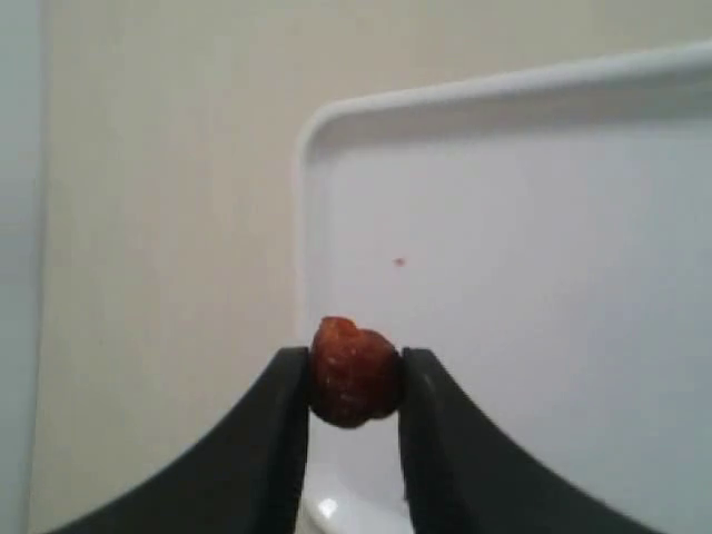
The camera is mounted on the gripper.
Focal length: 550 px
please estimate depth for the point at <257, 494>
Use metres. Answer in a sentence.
Measured from the camera, the point at <257, 494> is 0.066 metres away.
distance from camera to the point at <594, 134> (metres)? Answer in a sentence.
The distance from the camera to the point at <594, 134> comes out to 0.186 metres.
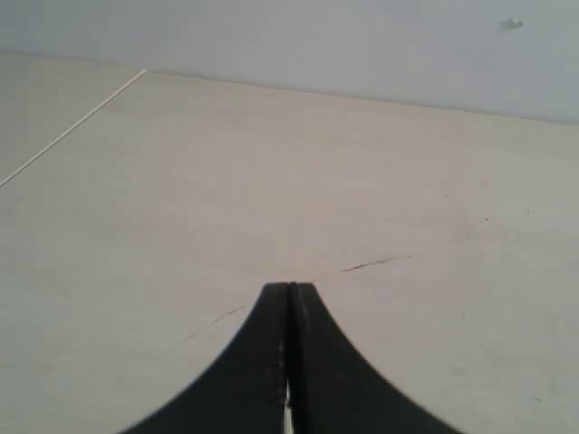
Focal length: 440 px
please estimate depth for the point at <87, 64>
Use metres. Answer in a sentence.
Measured from the camera, the point at <87, 64> is 0.727 metres away.
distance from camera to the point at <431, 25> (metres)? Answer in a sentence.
The distance from the camera to the point at <431, 25> comes out to 0.594 metres.
